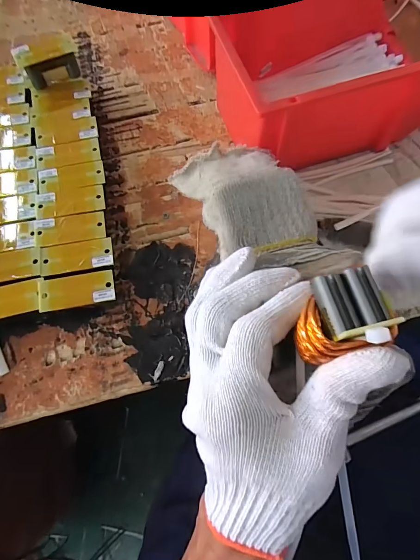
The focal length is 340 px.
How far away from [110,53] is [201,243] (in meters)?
0.338

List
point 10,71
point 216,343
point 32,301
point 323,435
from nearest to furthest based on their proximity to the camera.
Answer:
1. point 323,435
2. point 216,343
3. point 32,301
4. point 10,71

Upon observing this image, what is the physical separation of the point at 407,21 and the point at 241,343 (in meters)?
0.616

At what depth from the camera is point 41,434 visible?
770mm

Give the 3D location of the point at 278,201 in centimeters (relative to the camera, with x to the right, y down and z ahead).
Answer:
(5.4, -6.2, 26.5)

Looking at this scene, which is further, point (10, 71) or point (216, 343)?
point (10, 71)

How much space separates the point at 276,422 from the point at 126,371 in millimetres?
198

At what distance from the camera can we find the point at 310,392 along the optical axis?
17.5 cm

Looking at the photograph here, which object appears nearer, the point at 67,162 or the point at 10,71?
the point at 67,162

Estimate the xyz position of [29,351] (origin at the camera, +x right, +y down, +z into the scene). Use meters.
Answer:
(-0.182, 0.072, 0.339)

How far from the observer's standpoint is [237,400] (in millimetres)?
166

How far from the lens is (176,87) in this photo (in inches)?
18.38

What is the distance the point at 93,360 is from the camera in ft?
1.104

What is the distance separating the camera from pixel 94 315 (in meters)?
0.348

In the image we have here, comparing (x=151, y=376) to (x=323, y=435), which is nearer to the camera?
(x=323, y=435)

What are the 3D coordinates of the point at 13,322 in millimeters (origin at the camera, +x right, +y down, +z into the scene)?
(-201, 43, 345)

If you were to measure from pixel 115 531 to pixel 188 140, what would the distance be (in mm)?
1041

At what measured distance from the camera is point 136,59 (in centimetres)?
48.6

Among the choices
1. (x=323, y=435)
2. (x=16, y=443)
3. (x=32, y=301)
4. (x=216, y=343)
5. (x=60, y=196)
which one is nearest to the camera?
(x=323, y=435)

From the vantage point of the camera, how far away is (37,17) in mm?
520

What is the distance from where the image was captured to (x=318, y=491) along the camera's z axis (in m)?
0.173

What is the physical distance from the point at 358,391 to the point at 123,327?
24.4cm

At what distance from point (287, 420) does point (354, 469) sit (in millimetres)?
430
